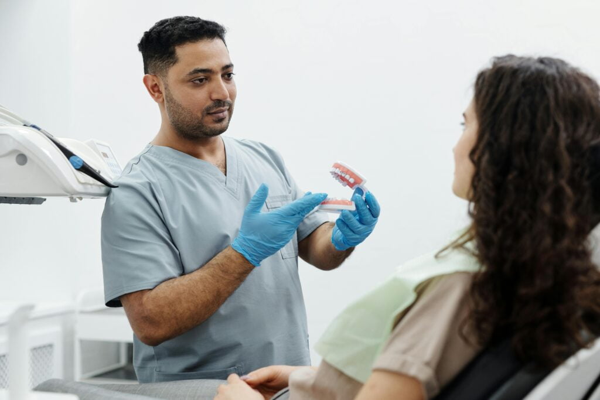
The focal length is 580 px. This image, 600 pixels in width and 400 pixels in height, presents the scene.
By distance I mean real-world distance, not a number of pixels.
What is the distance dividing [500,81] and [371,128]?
1893 millimetres

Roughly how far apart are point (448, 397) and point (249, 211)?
81 centimetres

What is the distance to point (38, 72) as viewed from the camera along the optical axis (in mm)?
2934

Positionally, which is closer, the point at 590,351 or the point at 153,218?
the point at 590,351

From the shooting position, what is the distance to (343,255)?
5.51ft

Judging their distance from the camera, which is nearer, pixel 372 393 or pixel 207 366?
pixel 372 393

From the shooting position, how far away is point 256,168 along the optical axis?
1749mm

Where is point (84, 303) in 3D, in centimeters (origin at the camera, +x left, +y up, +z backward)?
(106, -51, -285)

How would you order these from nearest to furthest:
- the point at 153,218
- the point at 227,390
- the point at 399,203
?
the point at 227,390, the point at 153,218, the point at 399,203

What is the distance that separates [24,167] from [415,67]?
6.11 feet

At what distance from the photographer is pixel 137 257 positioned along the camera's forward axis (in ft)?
4.66

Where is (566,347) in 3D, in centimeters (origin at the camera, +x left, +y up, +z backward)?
(-33, -18, -71)

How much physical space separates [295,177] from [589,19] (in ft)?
4.73

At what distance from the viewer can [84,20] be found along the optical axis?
317 centimetres

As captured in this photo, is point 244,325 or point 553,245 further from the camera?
point 244,325

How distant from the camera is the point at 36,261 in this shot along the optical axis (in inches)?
117

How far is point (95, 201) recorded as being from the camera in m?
3.15

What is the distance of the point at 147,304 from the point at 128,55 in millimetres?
2075

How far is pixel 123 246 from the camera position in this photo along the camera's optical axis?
1.44m

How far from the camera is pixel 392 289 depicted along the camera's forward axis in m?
0.86

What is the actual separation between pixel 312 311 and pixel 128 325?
0.87 metres

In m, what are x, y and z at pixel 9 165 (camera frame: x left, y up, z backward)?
(0.61, 0.07, -1.23)

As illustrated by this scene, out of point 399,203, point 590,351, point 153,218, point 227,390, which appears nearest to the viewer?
point 590,351
